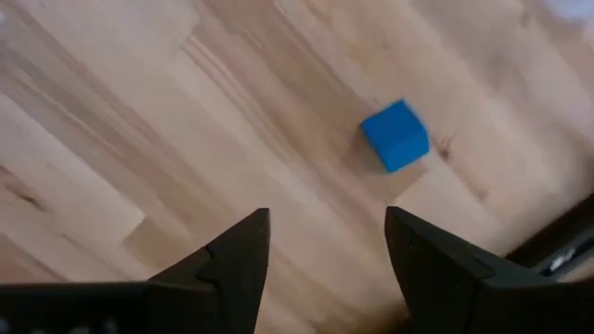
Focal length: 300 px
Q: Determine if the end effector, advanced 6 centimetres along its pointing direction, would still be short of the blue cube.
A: yep
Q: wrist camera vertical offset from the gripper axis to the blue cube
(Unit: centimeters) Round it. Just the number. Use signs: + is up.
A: 1
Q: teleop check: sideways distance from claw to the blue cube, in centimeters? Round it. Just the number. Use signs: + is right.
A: 5
